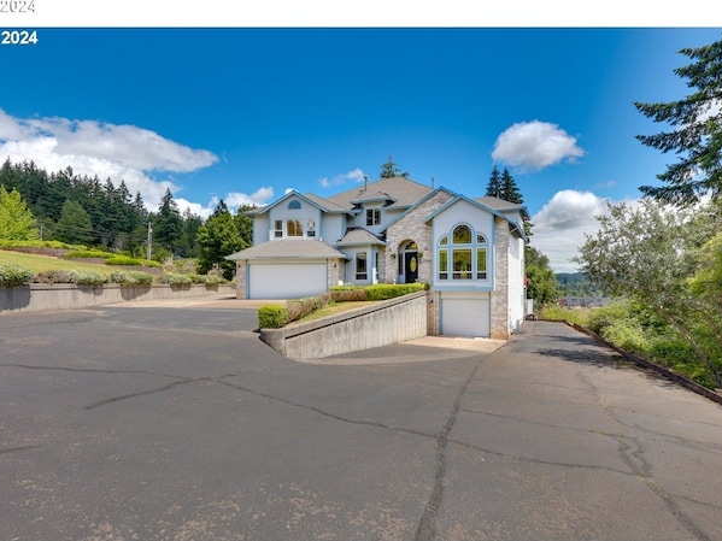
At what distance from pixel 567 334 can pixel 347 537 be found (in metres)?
22.2

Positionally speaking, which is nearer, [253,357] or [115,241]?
[253,357]

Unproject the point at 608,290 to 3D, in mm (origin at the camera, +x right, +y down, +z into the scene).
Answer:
(8829, 733, 12770)

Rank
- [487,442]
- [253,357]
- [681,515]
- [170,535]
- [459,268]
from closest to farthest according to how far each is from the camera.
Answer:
[170,535] < [681,515] < [487,442] < [253,357] < [459,268]

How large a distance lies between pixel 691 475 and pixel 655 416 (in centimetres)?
280

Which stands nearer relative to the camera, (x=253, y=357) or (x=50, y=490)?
(x=50, y=490)

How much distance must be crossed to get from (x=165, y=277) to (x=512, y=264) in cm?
2037

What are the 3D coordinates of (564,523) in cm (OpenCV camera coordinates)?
(169, 210, 297)

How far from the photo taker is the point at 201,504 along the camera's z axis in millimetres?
3029

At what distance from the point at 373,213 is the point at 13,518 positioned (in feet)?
78.1

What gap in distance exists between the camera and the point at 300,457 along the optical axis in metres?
3.91

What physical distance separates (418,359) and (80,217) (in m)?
81.4

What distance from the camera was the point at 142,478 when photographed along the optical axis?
11.0 ft

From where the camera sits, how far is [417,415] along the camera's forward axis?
556cm

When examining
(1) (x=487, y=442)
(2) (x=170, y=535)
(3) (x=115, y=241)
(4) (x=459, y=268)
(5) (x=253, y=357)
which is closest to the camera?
(2) (x=170, y=535)

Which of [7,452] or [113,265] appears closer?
[7,452]

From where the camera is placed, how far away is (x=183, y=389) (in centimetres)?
580

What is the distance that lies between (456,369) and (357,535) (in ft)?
24.4

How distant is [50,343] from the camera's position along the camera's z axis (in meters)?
7.91

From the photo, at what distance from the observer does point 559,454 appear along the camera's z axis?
4.31 metres

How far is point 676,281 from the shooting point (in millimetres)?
10952

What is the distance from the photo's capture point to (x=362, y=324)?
12.6 m

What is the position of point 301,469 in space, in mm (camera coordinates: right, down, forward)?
(-595, 2012, 3666)
